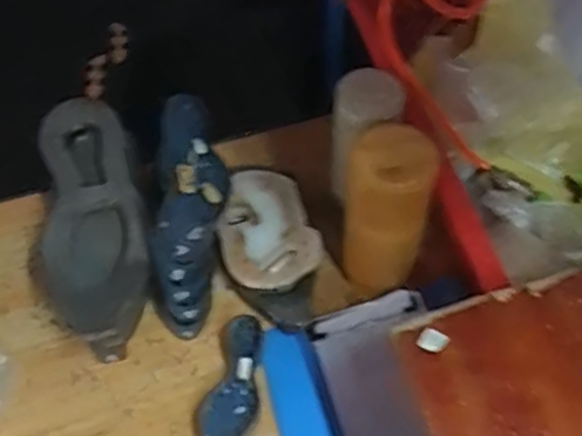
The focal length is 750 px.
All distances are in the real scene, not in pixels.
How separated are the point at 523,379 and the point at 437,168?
0.199m

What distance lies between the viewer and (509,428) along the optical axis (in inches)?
20.09

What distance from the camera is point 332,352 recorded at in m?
0.766

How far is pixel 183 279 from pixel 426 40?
0.420 metres

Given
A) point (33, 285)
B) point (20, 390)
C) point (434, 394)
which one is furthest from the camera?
point (33, 285)

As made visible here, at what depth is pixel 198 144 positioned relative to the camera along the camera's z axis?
2.205 ft

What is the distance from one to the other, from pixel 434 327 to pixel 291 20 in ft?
4.249

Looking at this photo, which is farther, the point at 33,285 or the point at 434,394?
the point at 33,285

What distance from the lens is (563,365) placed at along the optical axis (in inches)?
20.97

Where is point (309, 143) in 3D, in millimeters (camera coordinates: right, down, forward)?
(22, -90, 904)

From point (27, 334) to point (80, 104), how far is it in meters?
0.260

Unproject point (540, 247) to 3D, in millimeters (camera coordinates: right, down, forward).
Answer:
(247, 30, 744)

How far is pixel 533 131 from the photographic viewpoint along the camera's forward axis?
0.806 metres

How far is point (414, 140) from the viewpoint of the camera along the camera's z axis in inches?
25.03

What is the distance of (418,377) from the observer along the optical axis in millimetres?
533

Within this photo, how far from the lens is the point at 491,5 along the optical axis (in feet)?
2.802

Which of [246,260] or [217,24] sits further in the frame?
[217,24]

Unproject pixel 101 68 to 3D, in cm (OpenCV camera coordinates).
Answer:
(-41.5, -32.7, 164.4)

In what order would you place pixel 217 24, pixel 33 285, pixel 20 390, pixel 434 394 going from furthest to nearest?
pixel 217 24 > pixel 33 285 > pixel 20 390 > pixel 434 394

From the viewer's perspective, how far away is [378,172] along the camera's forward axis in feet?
2.087

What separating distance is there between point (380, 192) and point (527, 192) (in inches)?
7.85

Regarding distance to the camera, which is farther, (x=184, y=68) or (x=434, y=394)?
(x=184, y=68)

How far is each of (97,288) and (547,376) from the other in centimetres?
43.2
